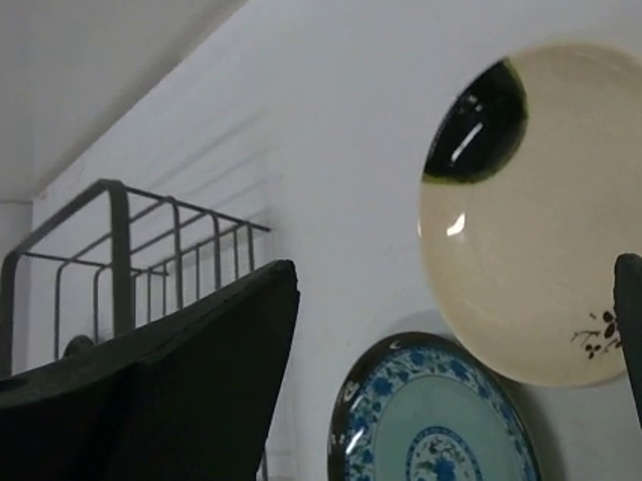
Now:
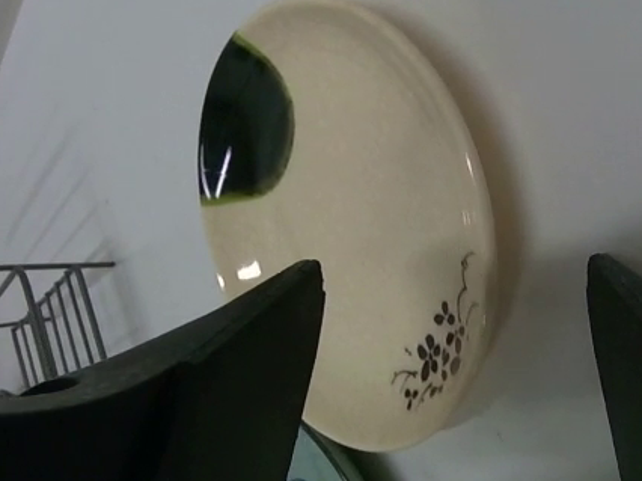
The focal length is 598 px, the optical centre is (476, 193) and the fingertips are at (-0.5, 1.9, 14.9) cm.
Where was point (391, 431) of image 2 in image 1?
[571, 374]
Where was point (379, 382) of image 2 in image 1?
[558, 338]
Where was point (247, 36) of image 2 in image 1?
[514, 61]
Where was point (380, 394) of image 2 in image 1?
[560, 347]
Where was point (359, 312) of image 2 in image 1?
[550, 282]
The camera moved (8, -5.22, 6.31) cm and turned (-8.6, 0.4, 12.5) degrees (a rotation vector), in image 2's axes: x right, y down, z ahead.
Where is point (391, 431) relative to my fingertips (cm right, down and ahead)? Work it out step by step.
Match in image 1: (571, 374)
Lens distortion: small
Corrected for the turn = (571, 374) rotated by (8.6, -0.4, -12.5) degrees = (590, 257)
Shift in x = 590 − 391 = 199 px
Pixels from centre = 590 − 476 = 114 px
Depth = (focal length × move right − pixels from centre × move ahead) ÷ shift = (598 × 8 − 114 × 6.31) ÷ 199 = (4784 − 719.34) ÷ 199 = 4064.66 ÷ 199 = 20.4 cm
Right of the camera = (x − centre x) × depth ÷ focal length = (391 − 476) × 20.4 ÷ 598 = -2.9 cm
Down from the camera = (y − centre y) × depth ÷ focal length = (431 − 193) × 20.4 ÷ 598 = 8.1 cm
From the fingertips = (right, down, depth) − fingertips = (-2.9, 8.1, 20.4) − (-0.5, 1.9, 14.9) = (-2.4, 6.2, 5.5) cm
If I closed now, would that point be between the fingertips? no
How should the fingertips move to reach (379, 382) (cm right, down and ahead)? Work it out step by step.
Match in image 1: (558, 338)
Lens distortion: small
Corrected for the turn = (558, 338) rotated by (8.6, -0.4, -12.5) degrees = (571, 226)
Shift in x = 571 − 379 = 192 px
Pixels from centre = 571 − 476 = 95 px
Depth = (focal length × move right − pixels from centre × move ahead) ÷ shift = (598 × 8 − 95 × 6.31) ÷ 192 = (4784 − 599.45) ÷ 192 = 4184.55 ÷ 192 = 21.8 cm
Right of the camera = (x − centre x) × depth ÷ focal length = (379 − 476) × 21.8 ÷ 598 = -3.5 cm
Down from the camera = (y − centre y) × depth ÷ focal length = (382 − 193) × 21.8 ÷ 598 = 6.9 cm
From the fingertips = (right, down, depth) − fingertips = (-3.5, 6.9, 21.8) − (-0.5, 1.9, 14.9) = (-3.0, 5.0, 6.9) cm
If I closed now, would that point be between the fingertips? no
